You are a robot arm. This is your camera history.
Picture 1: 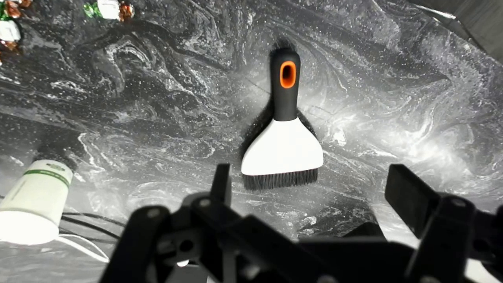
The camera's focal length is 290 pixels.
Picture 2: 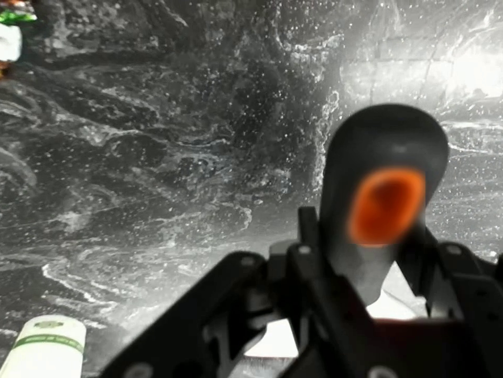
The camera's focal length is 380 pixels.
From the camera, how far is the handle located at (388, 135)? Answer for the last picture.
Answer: 10.8 centimeters
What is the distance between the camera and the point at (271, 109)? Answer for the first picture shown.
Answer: 45.3 centimeters
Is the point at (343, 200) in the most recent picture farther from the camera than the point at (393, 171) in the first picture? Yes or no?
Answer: no
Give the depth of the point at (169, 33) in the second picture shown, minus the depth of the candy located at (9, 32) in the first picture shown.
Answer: -6.9 centimeters
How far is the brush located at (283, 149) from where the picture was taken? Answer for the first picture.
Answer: 48.2 centimeters
